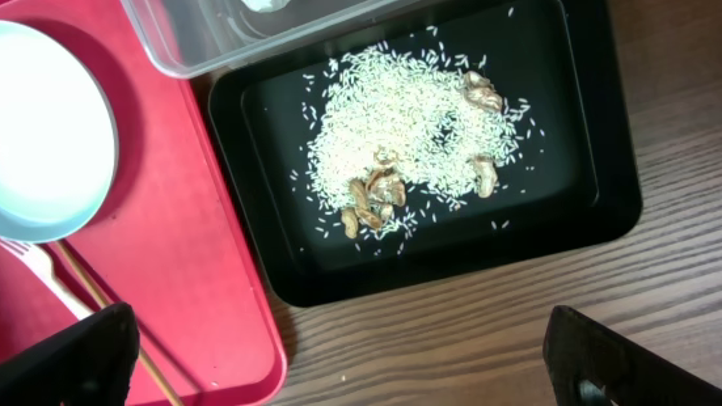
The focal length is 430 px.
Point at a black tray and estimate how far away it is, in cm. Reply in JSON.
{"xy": [547, 45], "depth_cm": 30.2}
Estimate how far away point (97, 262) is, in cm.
38.5
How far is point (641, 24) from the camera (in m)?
0.294
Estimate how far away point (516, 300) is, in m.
0.345
